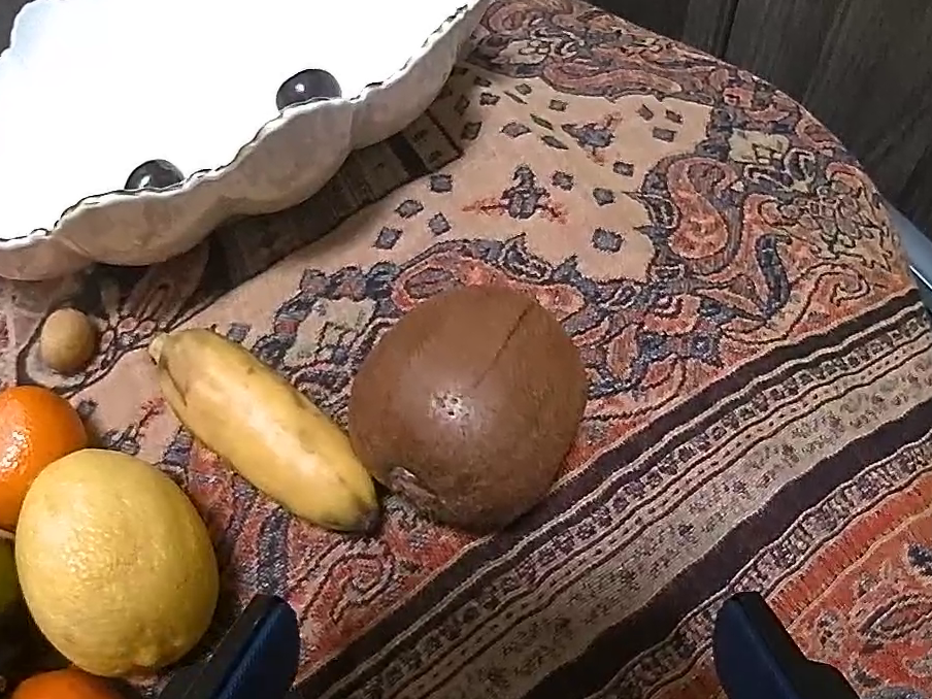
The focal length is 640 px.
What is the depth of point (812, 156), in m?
0.243
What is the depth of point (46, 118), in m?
0.243
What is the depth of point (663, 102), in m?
0.257
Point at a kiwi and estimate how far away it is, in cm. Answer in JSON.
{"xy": [469, 409], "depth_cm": 14.0}
